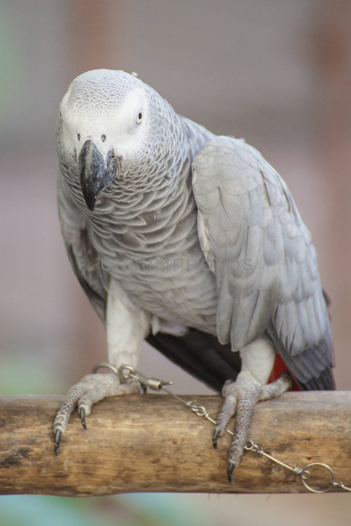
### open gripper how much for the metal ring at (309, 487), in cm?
2.0 centimetres

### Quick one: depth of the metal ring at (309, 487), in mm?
410 millimetres

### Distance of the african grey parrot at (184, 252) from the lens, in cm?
44.9 centimetres

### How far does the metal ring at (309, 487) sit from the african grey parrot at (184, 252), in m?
0.154 metres

